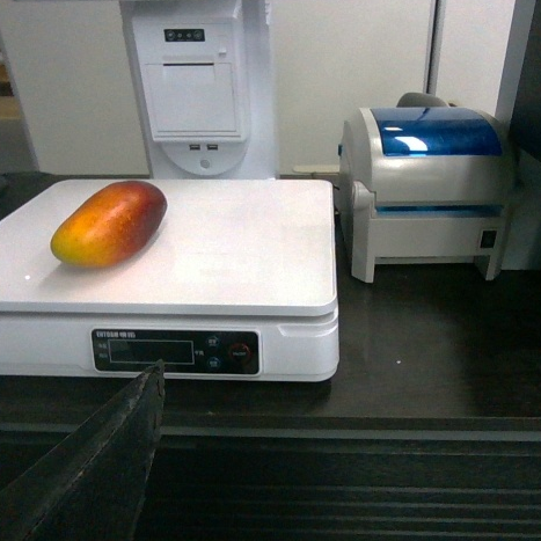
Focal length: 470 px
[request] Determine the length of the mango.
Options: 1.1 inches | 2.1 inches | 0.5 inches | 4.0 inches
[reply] 4.0 inches
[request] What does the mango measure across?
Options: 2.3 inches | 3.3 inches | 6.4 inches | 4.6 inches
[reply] 2.3 inches
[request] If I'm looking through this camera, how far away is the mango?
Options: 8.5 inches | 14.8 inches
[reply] 14.8 inches
